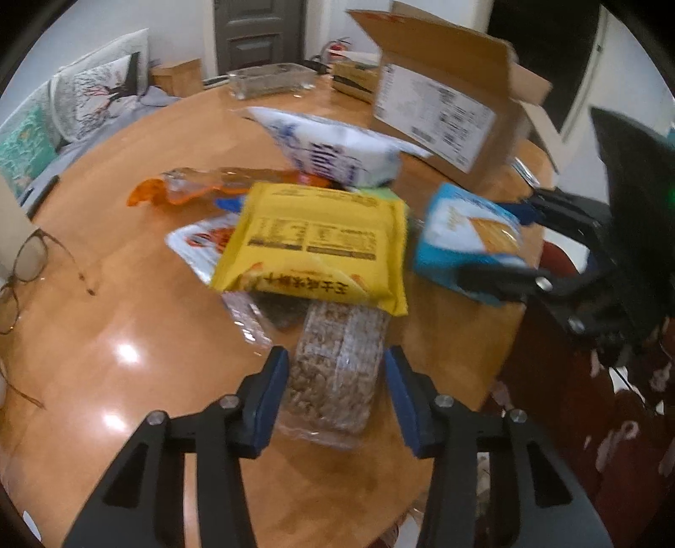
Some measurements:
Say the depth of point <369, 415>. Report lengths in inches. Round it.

5 inches

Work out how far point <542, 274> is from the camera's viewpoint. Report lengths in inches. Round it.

4 inches

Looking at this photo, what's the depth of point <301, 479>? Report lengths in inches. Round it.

4 inches

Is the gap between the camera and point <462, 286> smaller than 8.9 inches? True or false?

true

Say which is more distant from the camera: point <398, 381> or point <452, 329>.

point <452, 329>

